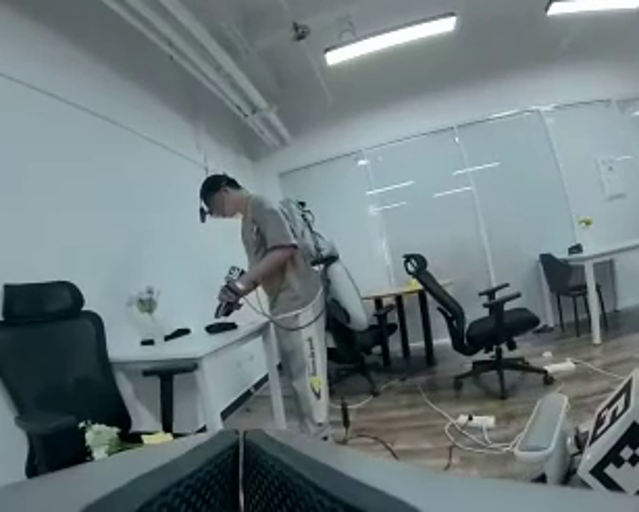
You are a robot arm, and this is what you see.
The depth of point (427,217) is 359 cm.
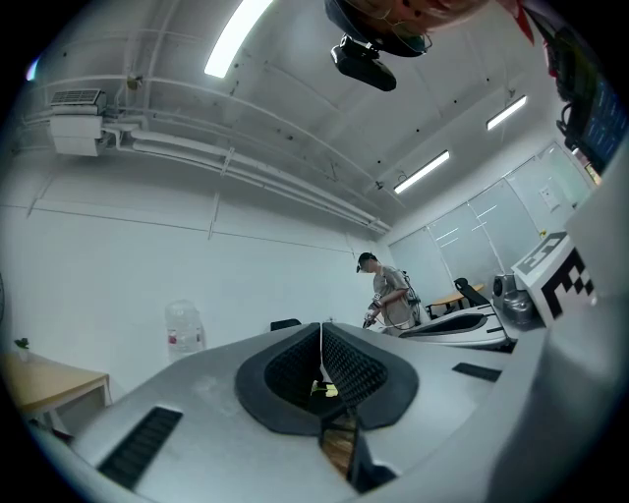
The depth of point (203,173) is 158 cm.
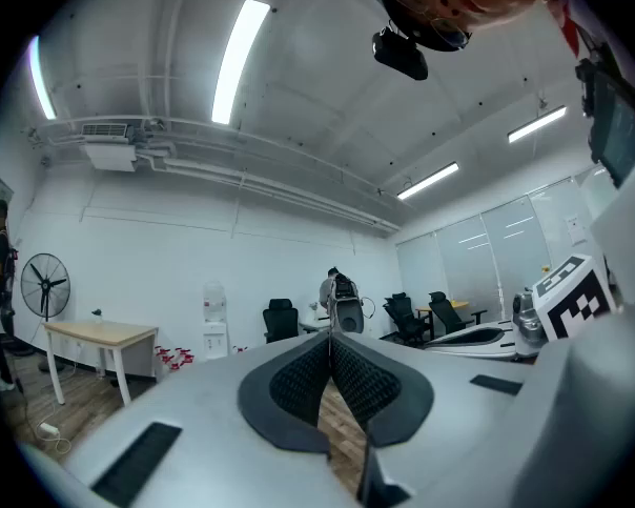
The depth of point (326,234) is 320 cm.
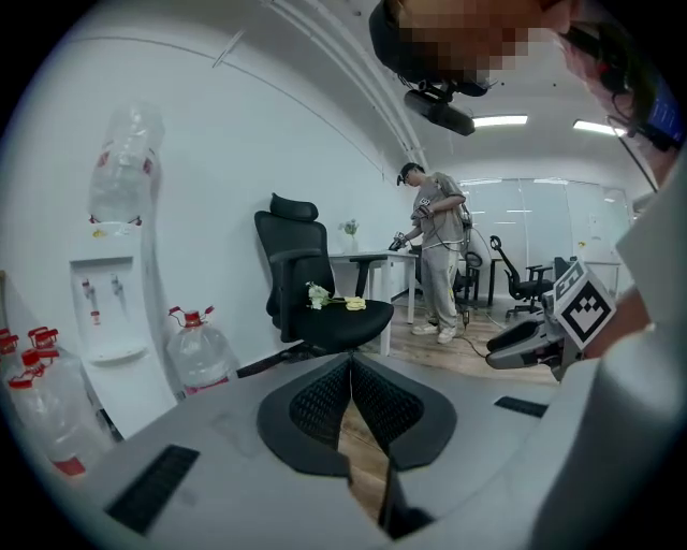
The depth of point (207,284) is 66 cm.
